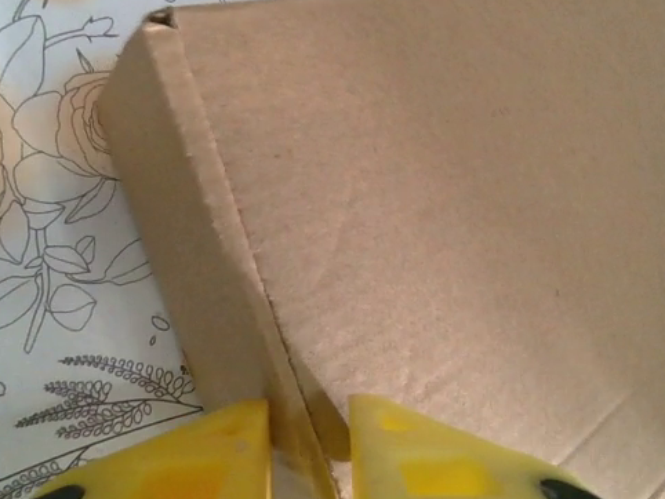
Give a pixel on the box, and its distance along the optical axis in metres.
(449, 201), 0.13 metres
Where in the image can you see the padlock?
I don't see any padlock in this image.
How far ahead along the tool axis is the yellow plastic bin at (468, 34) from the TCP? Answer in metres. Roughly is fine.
I can't find the yellow plastic bin in this picture.
